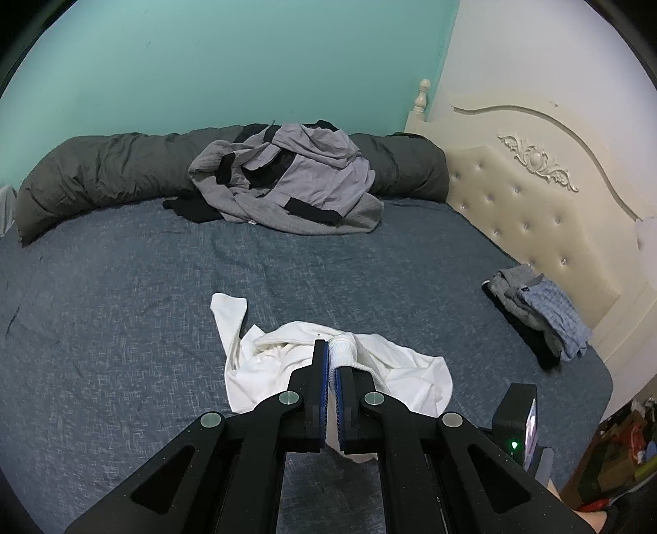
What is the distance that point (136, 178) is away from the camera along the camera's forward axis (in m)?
0.553

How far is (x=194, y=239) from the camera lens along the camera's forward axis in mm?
550

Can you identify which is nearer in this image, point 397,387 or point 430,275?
point 397,387

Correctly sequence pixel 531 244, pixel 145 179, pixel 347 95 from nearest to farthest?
1. pixel 145 179
2. pixel 531 244
3. pixel 347 95

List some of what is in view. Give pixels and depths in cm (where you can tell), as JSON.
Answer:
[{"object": "white shirt", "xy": [411, 370], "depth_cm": 34.8}, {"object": "dark duvet", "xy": [82, 173]}, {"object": "headboard", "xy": [526, 197], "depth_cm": 66.6}, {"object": "bed", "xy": [123, 288], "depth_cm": 38.6}]

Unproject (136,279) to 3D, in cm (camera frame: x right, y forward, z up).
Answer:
(-39.0, 41.0, -0.2)

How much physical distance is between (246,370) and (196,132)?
0.855m

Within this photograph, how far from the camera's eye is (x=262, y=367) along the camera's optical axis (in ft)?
1.104

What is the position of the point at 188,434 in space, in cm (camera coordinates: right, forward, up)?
(-4.0, 5.4, -4.5)

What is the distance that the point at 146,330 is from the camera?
1.130 ft

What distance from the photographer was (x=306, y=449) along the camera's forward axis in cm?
6.6

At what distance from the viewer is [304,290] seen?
20.17 inches

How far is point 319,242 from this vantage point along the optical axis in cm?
64.7

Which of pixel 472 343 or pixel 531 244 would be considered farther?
pixel 531 244

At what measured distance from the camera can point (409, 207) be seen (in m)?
0.935

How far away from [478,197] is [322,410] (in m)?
1.077

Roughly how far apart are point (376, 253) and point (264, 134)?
0.514 metres

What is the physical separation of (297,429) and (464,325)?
55.8cm
